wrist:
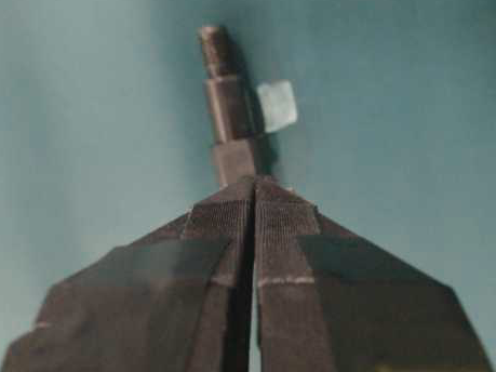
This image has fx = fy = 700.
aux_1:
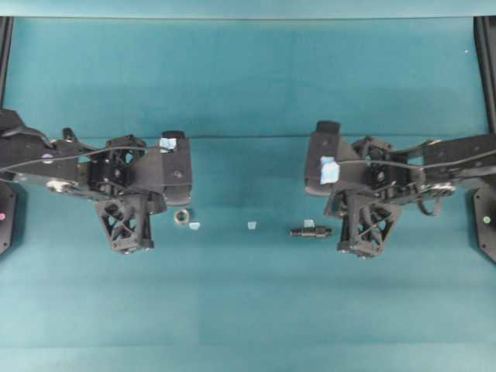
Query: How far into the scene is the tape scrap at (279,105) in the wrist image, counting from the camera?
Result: 24.7cm.
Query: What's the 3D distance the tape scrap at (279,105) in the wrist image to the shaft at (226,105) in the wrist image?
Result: 2.1cm.
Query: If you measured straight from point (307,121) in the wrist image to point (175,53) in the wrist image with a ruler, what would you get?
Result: 5.2cm.
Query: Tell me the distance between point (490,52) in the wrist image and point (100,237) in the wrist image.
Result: 15.4cm.
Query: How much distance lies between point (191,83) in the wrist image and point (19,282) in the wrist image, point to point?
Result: 10.1cm.
